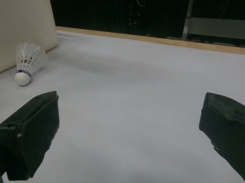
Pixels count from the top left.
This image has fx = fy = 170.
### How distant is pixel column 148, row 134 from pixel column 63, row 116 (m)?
0.12

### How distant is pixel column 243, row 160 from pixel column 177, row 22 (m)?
1.88

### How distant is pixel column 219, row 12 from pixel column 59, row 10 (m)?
1.75

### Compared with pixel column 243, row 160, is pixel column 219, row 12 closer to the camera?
no

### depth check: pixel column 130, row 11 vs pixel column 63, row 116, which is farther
pixel column 130, row 11

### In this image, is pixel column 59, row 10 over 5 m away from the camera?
no

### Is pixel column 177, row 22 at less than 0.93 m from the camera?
no

